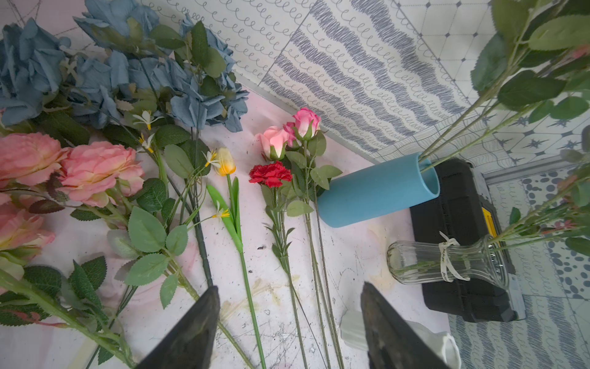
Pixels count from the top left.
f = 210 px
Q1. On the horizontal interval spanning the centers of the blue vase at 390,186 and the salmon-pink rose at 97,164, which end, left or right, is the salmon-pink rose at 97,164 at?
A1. left

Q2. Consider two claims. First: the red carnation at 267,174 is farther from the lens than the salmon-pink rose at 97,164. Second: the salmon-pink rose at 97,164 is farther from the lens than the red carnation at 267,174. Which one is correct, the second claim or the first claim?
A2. the first claim

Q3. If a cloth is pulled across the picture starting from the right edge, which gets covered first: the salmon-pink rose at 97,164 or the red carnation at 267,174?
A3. the red carnation

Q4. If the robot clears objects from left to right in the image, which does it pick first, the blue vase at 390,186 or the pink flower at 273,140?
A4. the pink flower

